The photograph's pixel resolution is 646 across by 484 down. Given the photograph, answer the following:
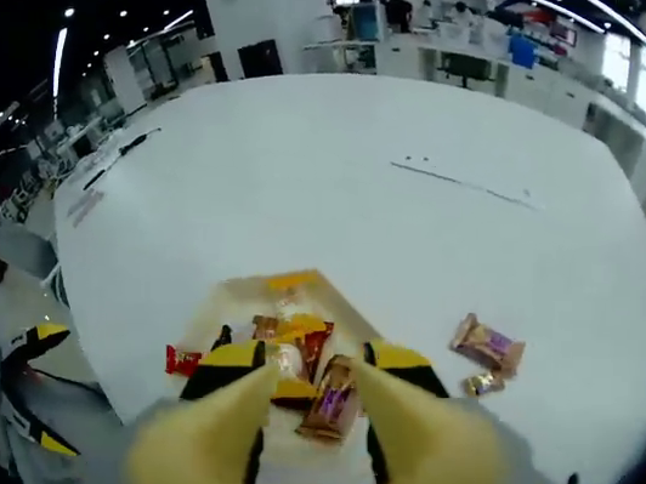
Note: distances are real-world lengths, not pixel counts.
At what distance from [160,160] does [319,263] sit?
61.7 cm

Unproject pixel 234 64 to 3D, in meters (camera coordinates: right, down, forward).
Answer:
(-1.085, -2.207, 2.487)

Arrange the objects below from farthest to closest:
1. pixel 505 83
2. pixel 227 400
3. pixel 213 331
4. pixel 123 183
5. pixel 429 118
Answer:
pixel 505 83 > pixel 123 183 > pixel 429 118 > pixel 213 331 > pixel 227 400

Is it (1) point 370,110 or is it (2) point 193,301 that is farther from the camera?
(1) point 370,110

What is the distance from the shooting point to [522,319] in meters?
0.216

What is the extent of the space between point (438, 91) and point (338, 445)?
2.966 feet

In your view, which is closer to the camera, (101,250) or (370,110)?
(101,250)

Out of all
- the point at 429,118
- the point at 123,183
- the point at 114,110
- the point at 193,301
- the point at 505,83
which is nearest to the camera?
the point at 193,301

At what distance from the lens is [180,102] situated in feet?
3.746

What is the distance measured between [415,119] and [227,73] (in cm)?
319.4

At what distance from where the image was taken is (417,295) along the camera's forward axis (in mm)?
265

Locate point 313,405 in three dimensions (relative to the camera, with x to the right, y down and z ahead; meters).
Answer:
(-0.007, 0.142, 0.188)

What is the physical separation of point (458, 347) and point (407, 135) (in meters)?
0.431

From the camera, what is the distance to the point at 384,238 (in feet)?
1.060

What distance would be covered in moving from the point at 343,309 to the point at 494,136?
21.07 inches

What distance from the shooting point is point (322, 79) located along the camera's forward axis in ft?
2.844

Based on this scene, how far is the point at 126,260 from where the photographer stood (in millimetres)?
365

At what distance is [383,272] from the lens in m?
0.291

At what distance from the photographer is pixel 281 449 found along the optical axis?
0.570 ft

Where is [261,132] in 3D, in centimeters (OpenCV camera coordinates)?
(-15.3, -27.4, 58.8)

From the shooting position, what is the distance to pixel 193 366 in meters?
0.219

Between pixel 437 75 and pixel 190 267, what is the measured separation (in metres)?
3.214

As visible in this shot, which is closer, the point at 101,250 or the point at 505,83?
the point at 101,250
